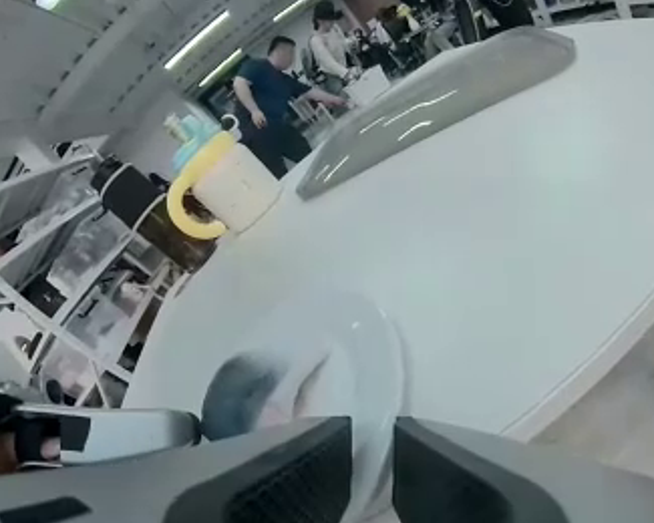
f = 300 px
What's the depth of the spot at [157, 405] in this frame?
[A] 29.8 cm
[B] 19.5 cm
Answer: [A] 29.8 cm
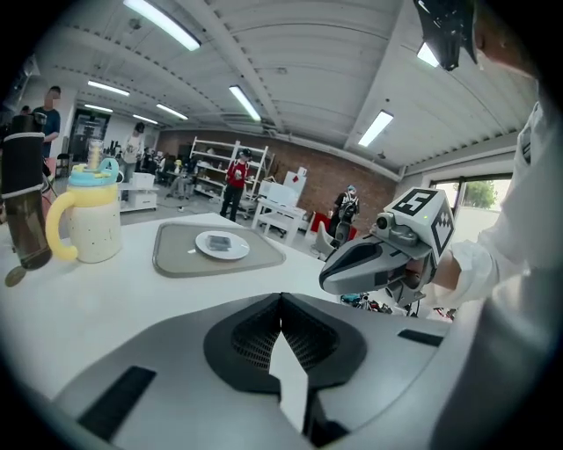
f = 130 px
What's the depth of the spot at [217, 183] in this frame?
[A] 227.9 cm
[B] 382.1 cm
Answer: [B] 382.1 cm
